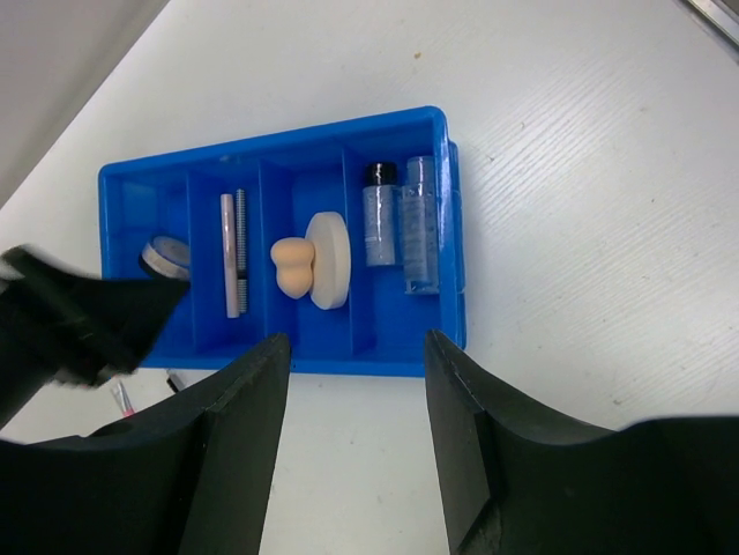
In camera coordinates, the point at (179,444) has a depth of 0.07 m.
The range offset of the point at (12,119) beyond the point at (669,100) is 0.20 m.
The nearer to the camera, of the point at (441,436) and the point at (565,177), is the point at (441,436).
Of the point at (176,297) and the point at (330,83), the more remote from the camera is the point at (330,83).
